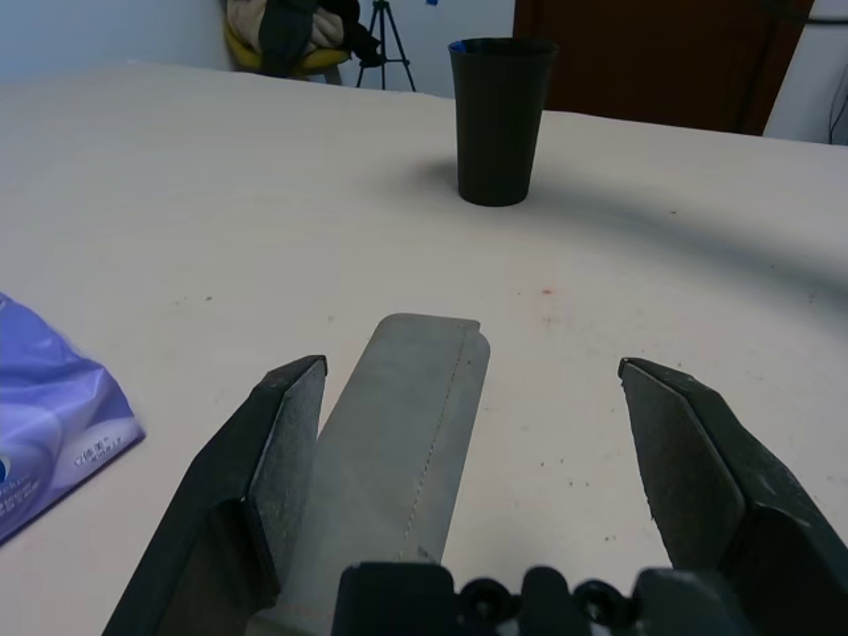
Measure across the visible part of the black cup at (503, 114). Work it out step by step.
Actual size ≈ 13.3 cm
Edge pixels: (503, 39), (503, 204)
Size in the image = 204 - 39 = 165 px
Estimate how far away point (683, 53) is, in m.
1.72
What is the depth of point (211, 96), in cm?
75.1
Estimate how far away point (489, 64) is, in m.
0.36
